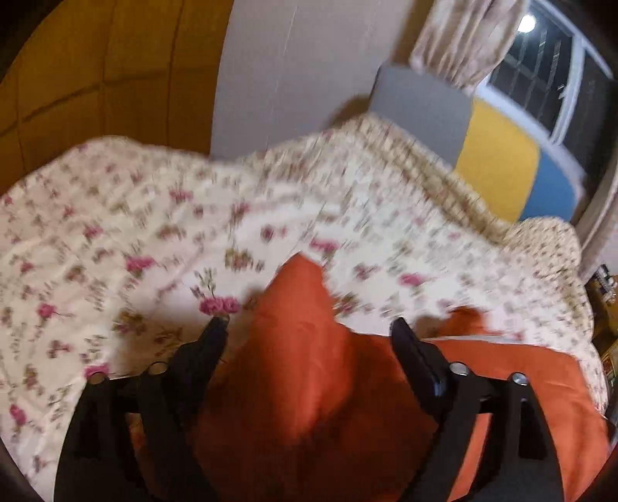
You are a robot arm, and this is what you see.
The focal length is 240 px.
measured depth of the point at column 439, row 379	6.4 cm
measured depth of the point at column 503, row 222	64.3 cm
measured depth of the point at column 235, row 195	26.7 cm
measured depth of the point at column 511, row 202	66.5 cm
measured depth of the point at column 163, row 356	12.7 cm
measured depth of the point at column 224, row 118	122.6 cm
